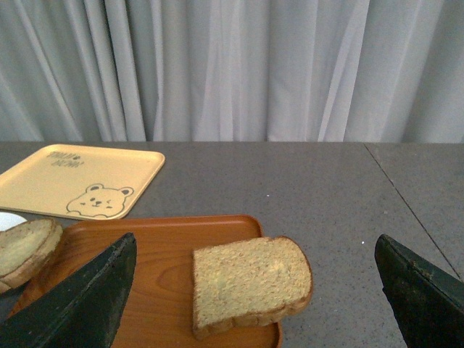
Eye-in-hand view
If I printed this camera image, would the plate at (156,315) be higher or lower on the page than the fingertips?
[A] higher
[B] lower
B
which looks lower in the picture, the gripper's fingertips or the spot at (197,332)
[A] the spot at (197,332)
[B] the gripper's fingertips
A
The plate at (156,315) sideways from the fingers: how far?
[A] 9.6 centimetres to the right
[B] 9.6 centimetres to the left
B
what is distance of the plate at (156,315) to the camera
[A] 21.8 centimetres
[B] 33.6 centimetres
B
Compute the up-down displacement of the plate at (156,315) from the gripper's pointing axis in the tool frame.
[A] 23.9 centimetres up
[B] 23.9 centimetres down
B
